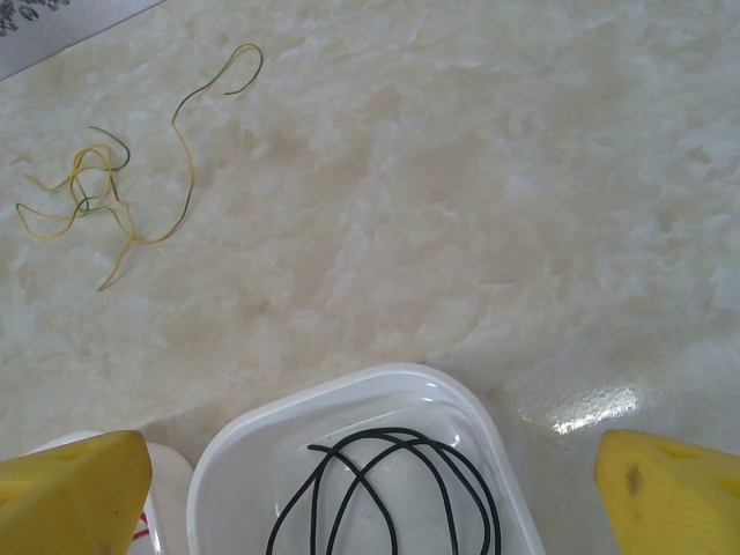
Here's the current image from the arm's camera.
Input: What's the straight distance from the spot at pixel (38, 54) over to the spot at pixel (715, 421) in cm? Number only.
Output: 64.9
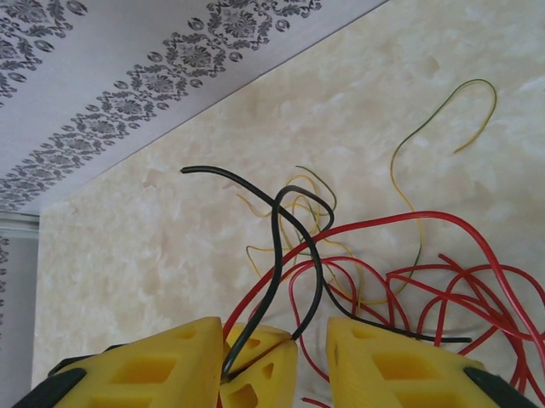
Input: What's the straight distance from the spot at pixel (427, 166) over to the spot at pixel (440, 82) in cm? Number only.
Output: 7.0
